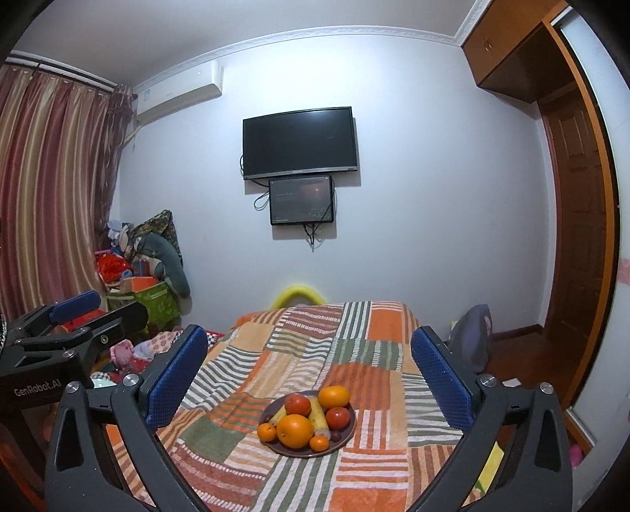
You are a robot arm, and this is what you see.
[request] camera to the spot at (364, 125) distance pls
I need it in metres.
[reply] 1.39 m
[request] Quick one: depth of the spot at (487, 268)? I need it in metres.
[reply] 1.41 m
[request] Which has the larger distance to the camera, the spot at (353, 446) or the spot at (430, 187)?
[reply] the spot at (430, 187)
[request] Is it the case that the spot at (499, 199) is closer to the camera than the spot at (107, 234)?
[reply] yes
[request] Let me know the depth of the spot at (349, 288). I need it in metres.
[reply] 1.58 m
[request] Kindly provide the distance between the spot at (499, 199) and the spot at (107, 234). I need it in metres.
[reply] 3.14 m
